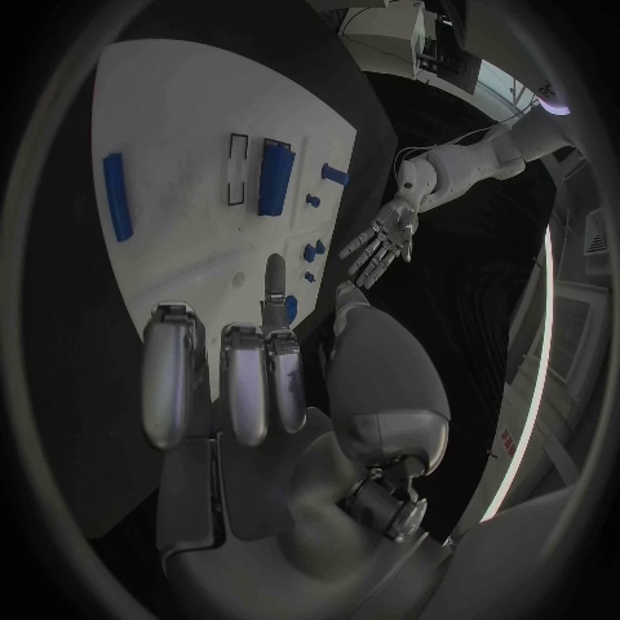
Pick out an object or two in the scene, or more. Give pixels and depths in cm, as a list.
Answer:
- block (273, 176): 15.1 cm

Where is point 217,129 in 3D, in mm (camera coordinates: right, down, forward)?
(-77, -125, 109)

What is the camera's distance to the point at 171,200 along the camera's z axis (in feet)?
0.35

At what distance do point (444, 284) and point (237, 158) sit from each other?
0.85m

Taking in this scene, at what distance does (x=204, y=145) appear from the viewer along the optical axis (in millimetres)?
108

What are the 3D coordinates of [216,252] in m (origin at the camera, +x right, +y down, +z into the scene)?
(-0.097, -0.049, 0.170)

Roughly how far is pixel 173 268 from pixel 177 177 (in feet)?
0.22

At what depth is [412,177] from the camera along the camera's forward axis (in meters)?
0.29

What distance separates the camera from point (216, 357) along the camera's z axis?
0.736ft

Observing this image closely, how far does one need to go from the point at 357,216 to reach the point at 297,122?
0.33m

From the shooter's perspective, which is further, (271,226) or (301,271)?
(301,271)

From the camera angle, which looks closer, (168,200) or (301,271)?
(168,200)

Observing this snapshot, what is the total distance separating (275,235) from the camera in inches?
9.28

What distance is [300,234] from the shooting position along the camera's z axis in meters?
0.28

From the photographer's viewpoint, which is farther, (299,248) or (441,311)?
(441,311)

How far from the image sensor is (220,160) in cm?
12.6

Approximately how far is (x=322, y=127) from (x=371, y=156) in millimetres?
248

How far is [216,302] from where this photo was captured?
0.19 meters
